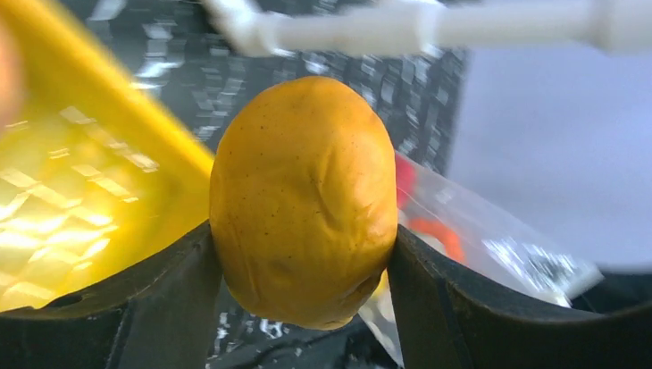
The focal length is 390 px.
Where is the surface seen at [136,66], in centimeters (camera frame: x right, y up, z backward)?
(-13.4, 8.3, -26.4)

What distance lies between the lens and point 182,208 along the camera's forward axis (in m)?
0.29

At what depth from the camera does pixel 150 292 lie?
0.244ft

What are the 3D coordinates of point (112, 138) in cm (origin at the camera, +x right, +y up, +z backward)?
(-14.5, 3.2, -25.5)

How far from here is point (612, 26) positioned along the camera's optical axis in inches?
7.32

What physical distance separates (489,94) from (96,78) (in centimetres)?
86.2

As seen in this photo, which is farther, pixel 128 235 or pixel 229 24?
pixel 229 24

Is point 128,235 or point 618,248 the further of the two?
point 618,248

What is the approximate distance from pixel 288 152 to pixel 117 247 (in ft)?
0.74

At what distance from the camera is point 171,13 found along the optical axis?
0.28 metres

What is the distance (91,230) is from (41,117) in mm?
80

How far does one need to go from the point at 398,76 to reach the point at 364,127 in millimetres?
522

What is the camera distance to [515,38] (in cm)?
21.4

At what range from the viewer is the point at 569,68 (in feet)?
2.64

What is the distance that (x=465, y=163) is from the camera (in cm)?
90.1

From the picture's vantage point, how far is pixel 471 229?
1.149 ft

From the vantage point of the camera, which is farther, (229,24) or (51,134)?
(229,24)

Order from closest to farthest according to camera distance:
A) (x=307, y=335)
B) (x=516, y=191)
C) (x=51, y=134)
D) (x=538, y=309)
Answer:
(x=538, y=309) < (x=51, y=134) < (x=307, y=335) < (x=516, y=191)

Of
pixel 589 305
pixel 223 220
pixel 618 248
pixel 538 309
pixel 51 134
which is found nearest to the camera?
pixel 538 309

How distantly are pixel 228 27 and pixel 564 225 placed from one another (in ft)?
2.51

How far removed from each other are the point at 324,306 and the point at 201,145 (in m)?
0.24

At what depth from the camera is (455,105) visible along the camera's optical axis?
84.3cm

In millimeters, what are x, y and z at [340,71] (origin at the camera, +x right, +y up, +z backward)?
(18, 138, -468)
